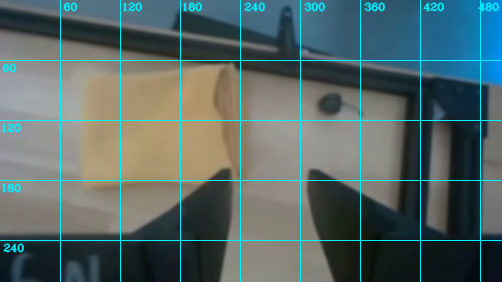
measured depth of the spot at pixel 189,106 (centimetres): 27
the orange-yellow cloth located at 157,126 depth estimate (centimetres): 27
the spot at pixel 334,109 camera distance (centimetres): 29
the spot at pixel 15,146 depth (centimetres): 30
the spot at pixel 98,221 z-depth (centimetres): 29
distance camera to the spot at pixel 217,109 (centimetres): 26
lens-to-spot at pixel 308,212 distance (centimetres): 29
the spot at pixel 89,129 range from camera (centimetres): 27
